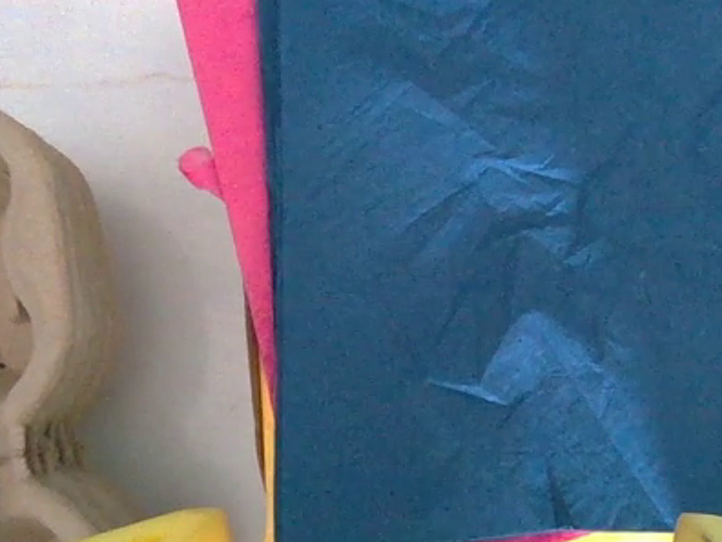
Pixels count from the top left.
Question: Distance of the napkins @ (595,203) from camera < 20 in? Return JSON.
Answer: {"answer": true}

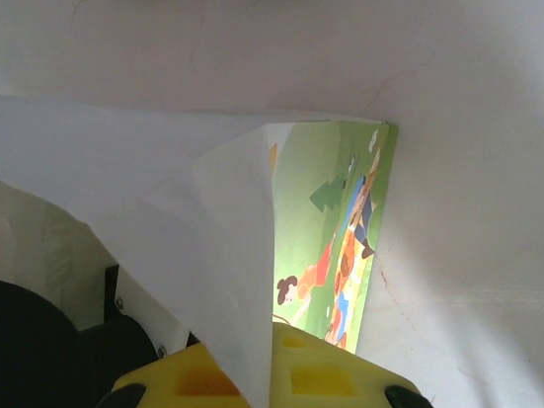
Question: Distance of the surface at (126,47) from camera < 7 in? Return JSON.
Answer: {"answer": false}

